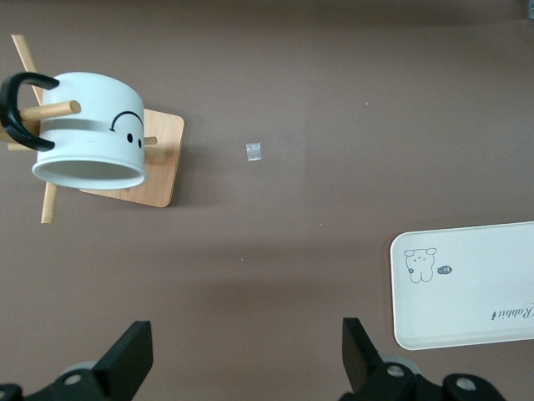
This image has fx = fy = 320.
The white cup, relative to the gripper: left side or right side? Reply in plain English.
Hmm, left.

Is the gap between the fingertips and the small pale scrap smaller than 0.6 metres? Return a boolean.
True

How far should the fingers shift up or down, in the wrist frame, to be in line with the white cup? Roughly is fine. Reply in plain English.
Estimate: 0.10 metres up.

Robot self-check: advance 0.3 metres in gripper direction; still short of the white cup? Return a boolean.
False

